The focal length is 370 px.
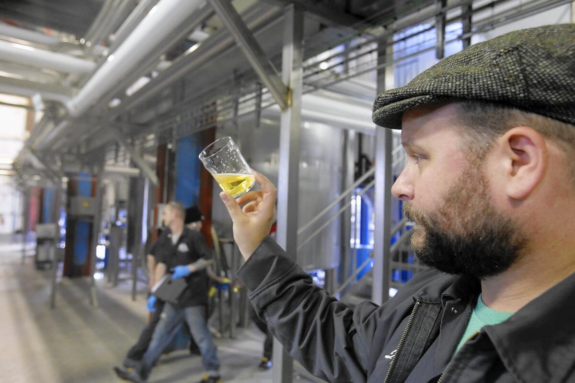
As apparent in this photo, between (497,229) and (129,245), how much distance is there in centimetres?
820

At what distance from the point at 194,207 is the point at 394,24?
8.61 ft

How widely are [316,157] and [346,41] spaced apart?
81.6 inches

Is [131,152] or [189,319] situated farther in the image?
[131,152]

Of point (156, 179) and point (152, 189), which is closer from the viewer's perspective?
point (156, 179)

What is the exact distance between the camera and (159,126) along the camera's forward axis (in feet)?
12.6

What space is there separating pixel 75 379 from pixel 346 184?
3312mm

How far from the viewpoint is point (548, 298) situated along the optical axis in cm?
51

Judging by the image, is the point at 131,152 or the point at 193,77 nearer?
the point at 193,77

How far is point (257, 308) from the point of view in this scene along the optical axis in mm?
949

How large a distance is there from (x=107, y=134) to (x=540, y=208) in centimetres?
551

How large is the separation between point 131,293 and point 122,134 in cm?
323

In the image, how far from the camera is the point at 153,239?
4.45 m

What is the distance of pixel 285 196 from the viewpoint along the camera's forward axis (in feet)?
5.56

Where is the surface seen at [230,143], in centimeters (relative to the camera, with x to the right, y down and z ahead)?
(-16, -14, 105)

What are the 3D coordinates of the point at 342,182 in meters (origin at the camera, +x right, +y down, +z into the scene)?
(0.64, -0.10, 4.30)

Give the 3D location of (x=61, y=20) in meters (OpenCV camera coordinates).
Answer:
(-1.58, -1.19, 2.57)

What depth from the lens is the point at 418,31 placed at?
5.00ft

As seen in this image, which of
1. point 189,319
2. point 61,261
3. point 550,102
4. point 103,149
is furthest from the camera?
point 61,261

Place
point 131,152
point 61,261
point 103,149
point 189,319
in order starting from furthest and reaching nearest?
point 61,261 → point 103,149 → point 131,152 → point 189,319

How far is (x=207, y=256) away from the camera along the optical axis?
3.40 meters

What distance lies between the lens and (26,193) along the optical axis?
11.2 metres

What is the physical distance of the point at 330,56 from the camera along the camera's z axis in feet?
5.90
